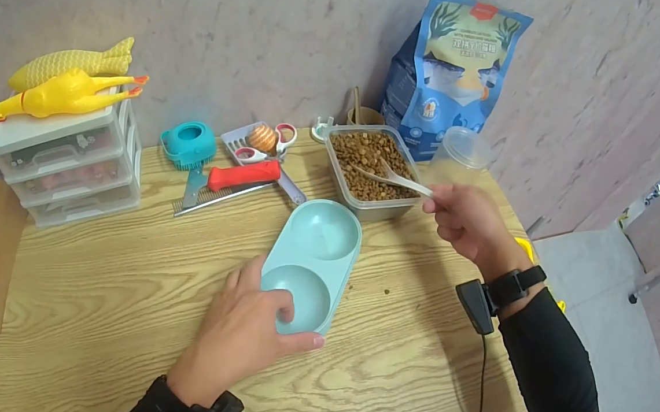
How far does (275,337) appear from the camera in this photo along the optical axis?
0.349 m

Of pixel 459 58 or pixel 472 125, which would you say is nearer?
pixel 459 58

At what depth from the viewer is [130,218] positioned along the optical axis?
1.607ft

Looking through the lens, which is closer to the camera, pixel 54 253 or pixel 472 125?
pixel 54 253

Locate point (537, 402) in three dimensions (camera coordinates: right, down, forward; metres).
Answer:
(0.248, 0.221, 0.317)

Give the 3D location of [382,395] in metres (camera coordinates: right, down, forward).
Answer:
(0.068, 0.237, 0.402)

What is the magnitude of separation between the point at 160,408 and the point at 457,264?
0.464 meters

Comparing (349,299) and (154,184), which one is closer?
(349,299)

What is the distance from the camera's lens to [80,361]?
339 mm

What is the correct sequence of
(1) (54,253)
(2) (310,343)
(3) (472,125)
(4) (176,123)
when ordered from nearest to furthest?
(2) (310,343) → (1) (54,253) → (4) (176,123) → (3) (472,125)

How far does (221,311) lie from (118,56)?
1.217 feet

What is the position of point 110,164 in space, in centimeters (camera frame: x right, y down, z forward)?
(-29.8, -6.5, 42.0)

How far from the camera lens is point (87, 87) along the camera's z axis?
13.84 inches

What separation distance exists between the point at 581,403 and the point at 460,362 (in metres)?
0.197

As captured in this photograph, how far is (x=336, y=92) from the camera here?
0.628 meters

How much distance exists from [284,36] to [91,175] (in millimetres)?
350

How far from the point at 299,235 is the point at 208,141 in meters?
0.232

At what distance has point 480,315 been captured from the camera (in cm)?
39.4

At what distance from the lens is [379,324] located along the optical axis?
460 mm

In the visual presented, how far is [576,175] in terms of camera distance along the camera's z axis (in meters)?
1.199

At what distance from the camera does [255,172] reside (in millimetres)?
527

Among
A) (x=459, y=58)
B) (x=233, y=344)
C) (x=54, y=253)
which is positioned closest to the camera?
(x=233, y=344)

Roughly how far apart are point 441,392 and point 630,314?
2.045 meters
